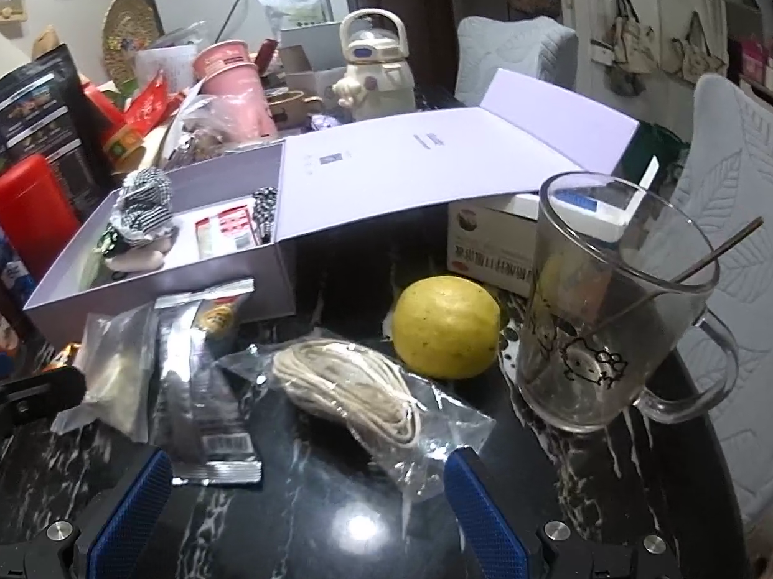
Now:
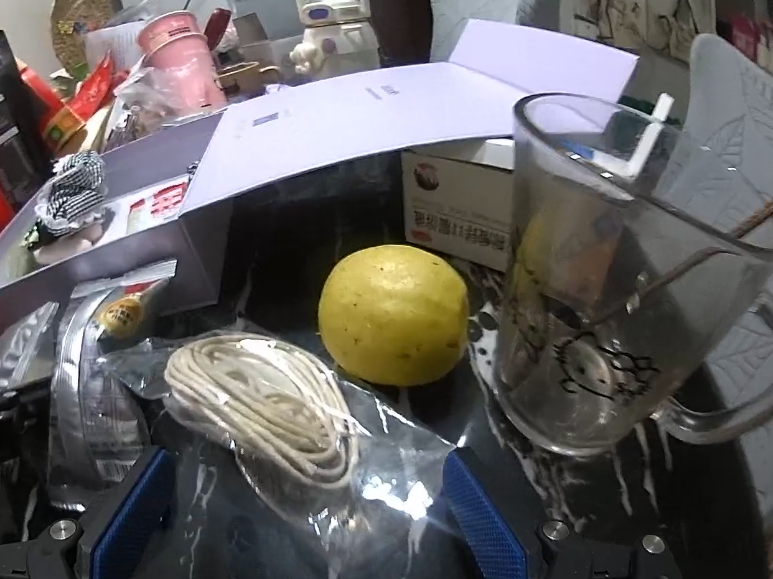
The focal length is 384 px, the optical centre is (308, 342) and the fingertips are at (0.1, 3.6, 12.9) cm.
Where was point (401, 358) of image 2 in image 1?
[455, 357]
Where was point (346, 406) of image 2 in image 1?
[409, 391]
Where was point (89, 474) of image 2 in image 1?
[192, 450]
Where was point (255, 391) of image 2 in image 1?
[347, 381]
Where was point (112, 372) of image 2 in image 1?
[215, 364]
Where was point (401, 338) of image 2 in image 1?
[457, 342]
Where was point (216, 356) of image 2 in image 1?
[311, 356]
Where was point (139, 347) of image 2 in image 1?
[248, 350]
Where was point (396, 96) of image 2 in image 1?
[441, 146]
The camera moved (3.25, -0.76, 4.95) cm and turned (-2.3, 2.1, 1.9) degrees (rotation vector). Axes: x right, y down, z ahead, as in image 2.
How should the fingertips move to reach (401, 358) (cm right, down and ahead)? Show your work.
Same point in image 1: (455, 357)
Lens distortion: too large to triangulate
Estimated depth ≈ 12.8 cm
Right of the camera = (x − centre x) × depth / focal length = (401 − 308) × 12.8 / 384 = 3.1 cm
Down from the camera = (y − centre y) × depth / focal length = (358 − 342) × 12.8 / 384 = 0.5 cm
Offset = (right, down, depth) − fingertips = (3.1, 0.5, 12.8) − (0.1, 3.6, 12.9) = (3.0, -3.1, -0.1) cm
If I closed now, would that point be between the fingertips? no
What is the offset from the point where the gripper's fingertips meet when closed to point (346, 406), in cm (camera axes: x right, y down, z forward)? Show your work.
Same point in image 1: (409, 391)
Lens distortion: too large to triangulate
Estimated depth ≈ 13.9 cm
Right of the camera = (x − centre x) × depth / focal length = (346 − 308) × 13.9 / 384 = 1.4 cm
Down from the camera = (y − centre y) × depth / focal length = (406 − 342) × 13.9 / 384 = 2.3 cm
Offset = (right, down, depth) − fingertips = (1.4, 2.3, 13.9) − (0.1, 3.6, 12.9) = (1.3, -1.3, 1.0) cm
If I closed now, would that point be between the fingertips? maybe
